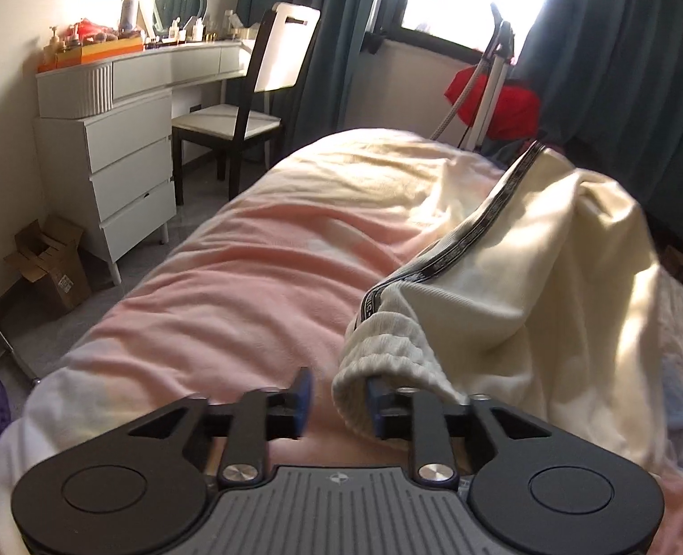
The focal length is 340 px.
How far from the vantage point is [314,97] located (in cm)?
158.3

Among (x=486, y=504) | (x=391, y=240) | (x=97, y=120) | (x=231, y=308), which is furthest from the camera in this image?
(x=97, y=120)

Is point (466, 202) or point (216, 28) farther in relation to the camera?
point (216, 28)

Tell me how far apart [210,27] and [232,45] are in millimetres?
400

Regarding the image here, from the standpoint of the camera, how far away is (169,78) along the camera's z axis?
0.857m

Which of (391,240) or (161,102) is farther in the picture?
(161,102)

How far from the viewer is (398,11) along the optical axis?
4.459ft

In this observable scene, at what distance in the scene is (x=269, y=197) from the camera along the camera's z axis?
40.7cm

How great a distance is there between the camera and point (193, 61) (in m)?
0.911

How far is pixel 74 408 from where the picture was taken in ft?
0.520

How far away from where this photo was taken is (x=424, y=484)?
0.192 feet

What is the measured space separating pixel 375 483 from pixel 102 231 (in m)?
1.127

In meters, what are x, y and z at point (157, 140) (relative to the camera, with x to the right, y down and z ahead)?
(-0.618, -0.472, 0.948)

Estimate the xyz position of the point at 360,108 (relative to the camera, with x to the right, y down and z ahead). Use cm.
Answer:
(10.4, -92.9, 167.1)

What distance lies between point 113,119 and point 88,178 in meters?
0.187

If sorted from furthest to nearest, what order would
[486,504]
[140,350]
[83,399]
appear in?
[140,350] → [83,399] → [486,504]

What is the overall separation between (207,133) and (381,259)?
1.178 metres

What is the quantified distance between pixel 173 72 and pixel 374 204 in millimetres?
946

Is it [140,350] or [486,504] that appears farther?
[140,350]

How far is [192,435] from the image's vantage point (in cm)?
7.0

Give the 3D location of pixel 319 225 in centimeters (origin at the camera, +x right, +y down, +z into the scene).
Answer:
(-2.4, -5.6, 35.9)

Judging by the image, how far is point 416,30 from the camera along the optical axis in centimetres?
137.1

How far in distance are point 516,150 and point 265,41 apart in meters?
1.137
